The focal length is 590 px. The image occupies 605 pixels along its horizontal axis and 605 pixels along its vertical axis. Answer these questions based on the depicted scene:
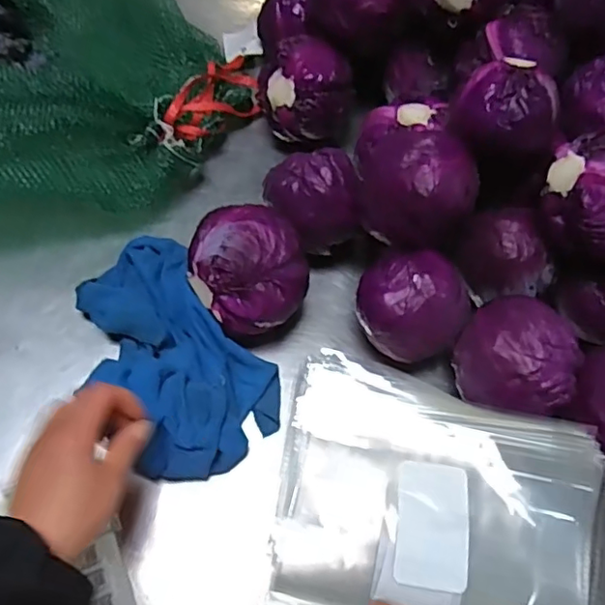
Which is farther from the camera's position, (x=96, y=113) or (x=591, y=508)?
(x=96, y=113)

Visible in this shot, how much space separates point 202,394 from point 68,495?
0.523ft

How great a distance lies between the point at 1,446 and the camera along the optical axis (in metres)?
0.553

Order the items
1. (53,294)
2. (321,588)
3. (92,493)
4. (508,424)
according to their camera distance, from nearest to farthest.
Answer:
(92,493)
(321,588)
(508,424)
(53,294)

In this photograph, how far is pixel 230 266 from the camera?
521 mm

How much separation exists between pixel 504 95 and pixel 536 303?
186mm

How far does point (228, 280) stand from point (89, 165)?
0.214 metres

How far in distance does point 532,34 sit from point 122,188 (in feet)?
1.437

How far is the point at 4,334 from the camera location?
0.605 metres

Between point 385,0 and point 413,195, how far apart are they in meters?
0.240

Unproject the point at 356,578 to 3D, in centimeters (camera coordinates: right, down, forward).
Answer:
(4.5, 22.9, 49.0)

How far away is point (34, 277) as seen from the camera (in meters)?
0.628

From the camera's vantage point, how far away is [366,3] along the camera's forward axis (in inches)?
24.06

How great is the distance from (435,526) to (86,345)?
378 millimetres

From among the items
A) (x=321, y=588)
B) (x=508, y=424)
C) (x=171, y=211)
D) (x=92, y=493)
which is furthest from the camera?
(x=171, y=211)

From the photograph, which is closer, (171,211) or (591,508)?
(591,508)

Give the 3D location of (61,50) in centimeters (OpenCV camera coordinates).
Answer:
(-31.0, -32.4, 76.1)

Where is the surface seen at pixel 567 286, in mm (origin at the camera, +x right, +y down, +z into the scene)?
(262, -16, 583)

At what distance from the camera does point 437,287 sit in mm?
528

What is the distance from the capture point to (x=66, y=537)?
0.383 metres

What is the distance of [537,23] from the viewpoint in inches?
22.88

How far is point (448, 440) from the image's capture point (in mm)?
543

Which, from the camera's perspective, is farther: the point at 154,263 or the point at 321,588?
the point at 154,263
